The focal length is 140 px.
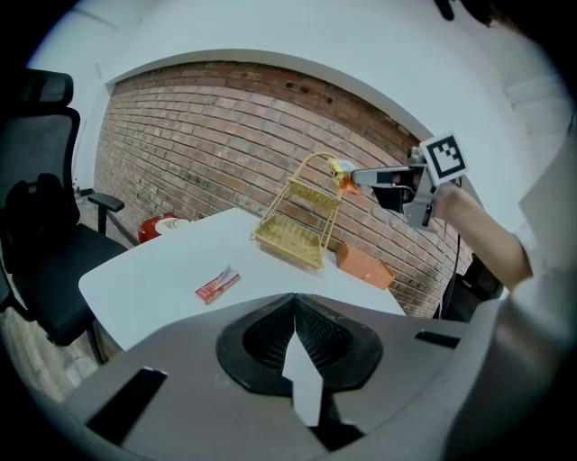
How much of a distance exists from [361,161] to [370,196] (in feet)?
0.529

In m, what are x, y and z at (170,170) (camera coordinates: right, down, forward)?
(-0.684, -0.334, 0.591)

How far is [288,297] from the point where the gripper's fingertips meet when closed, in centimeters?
1.4

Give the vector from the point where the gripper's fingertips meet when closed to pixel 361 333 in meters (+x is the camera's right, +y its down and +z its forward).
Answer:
(0.025, -0.005, -0.061)

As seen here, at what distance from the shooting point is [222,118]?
0.501 meters

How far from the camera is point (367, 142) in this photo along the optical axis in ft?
1.601

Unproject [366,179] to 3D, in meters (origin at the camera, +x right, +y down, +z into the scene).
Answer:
(0.134, -0.088, 0.216)

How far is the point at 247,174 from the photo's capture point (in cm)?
57.4

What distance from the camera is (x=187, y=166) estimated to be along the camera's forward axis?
57.9cm

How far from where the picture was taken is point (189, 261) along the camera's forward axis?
0.234 meters

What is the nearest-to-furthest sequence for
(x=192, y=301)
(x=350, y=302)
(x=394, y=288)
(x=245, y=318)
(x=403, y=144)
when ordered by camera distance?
(x=245, y=318) < (x=192, y=301) < (x=350, y=302) < (x=403, y=144) < (x=394, y=288)

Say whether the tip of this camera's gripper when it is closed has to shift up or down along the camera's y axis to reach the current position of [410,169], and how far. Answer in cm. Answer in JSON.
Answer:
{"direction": "up", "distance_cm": 14.4}

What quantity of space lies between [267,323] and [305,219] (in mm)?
557

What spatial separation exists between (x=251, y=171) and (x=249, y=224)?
0.810 feet

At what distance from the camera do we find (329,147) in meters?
0.513

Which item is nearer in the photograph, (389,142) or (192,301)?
(192,301)

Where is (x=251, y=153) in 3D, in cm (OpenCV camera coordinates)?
(-17.6, -33.6, 54.6)

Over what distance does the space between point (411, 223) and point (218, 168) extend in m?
0.731

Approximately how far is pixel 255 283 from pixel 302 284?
0.409 ft

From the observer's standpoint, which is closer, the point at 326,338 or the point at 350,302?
the point at 326,338

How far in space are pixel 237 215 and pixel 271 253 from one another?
0.252m

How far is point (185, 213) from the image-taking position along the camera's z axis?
660 millimetres

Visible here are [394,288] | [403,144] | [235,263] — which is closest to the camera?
[235,263]

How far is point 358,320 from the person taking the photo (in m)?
0.061

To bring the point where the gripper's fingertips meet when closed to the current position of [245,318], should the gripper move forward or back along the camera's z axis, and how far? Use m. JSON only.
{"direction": "back", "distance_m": 0.045}

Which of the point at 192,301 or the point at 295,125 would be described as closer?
the point at 192,301

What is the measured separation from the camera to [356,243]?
62.5 cm
